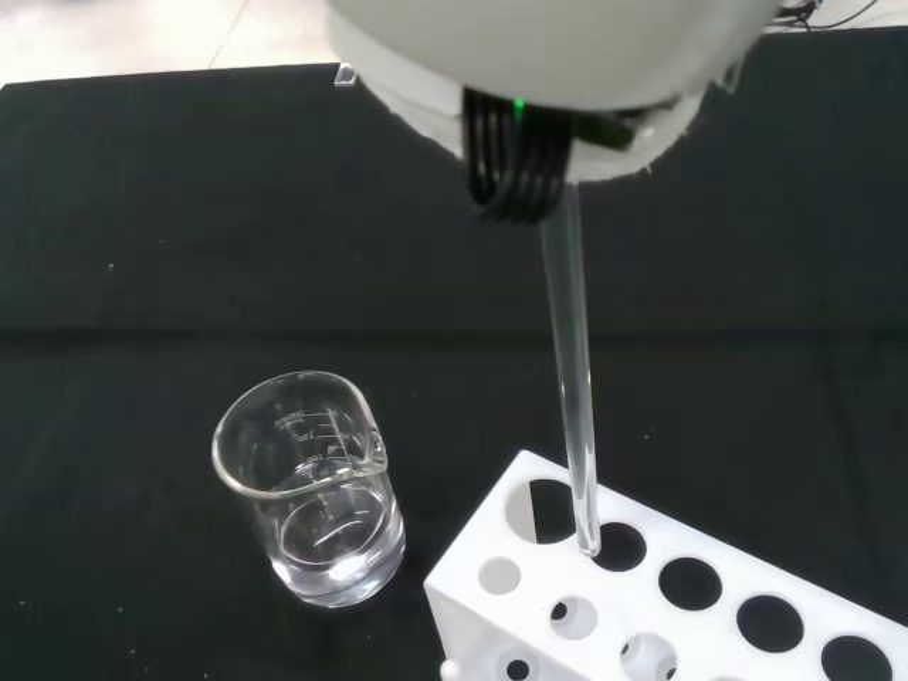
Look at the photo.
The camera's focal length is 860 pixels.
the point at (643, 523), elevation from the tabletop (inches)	4
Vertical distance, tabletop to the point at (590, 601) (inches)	3
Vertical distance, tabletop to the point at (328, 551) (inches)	2
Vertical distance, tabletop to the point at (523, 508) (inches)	3
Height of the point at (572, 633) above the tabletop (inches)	3
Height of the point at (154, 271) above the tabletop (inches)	0
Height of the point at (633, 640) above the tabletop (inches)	3
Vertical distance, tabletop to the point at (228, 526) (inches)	0
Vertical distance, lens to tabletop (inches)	15
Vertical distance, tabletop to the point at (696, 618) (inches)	4
